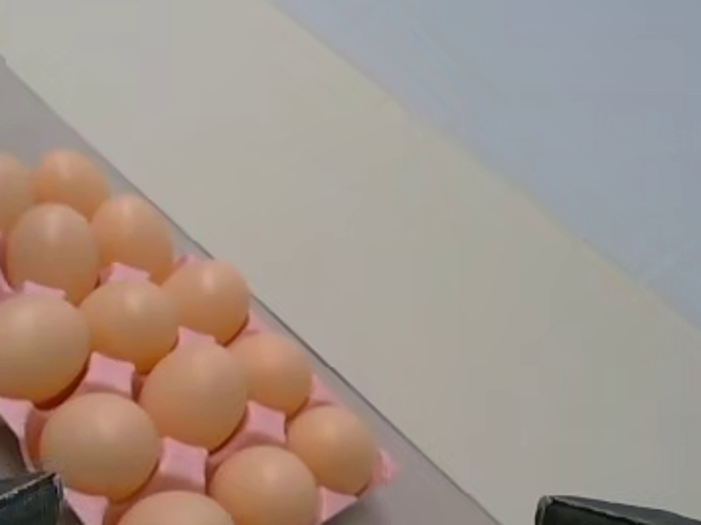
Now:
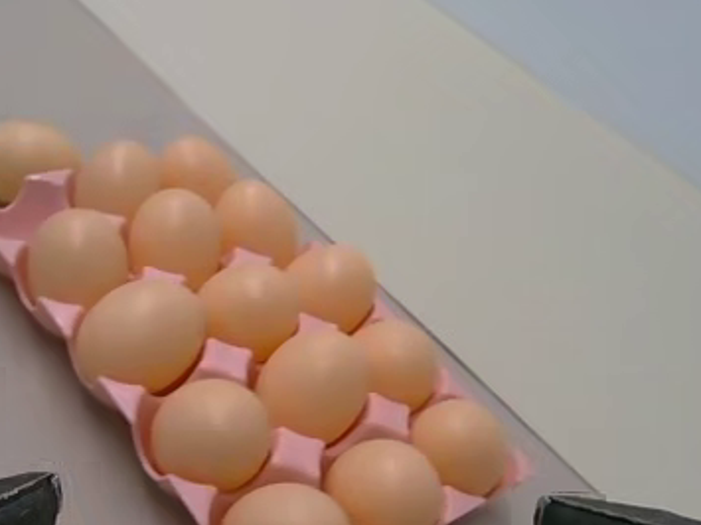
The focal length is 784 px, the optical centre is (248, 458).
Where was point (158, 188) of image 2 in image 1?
[34, 202]
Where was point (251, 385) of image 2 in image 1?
[136, 398]
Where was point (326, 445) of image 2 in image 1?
[210, 452]
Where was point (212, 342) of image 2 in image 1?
[96, 356]
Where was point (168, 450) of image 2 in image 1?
[58, 463]
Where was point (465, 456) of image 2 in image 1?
[337, 458]
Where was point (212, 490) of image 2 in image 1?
[103, 500]
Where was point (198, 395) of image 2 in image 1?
[86, 409]
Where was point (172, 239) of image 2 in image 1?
[51, 254]
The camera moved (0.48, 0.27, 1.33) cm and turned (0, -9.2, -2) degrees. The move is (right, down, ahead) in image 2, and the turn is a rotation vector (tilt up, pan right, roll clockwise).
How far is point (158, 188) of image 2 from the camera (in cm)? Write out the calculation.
In image 1: (34, 202)
Lens distortion: small
Corrected for the turn = (34, 202) rotated by (0, 9.2, 2) degrees = (173, 204)
Disparity in y = 204 − 188 = 16 px
Pixels from centre = 204 − 458 = -254 px
Depth = (focal length × move down − pixels from centre × move ahead) / disparity = (784 × 0.27 − (-254) × 1.33) / 16 = (211.68 − (-337.82)) / 16 = 549.5 / 16 = 34.3 cm
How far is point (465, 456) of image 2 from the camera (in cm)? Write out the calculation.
In image 1: (337, 458)
Lens distortion: small
Corrected for the turn = (337, 458) rotated by (0, 9.2, 2) degrees = (468, 463)
Disparity in y = 463 − 456 = 7 px, too small to triangulate
Depth by eye ≈ 27.8 cm
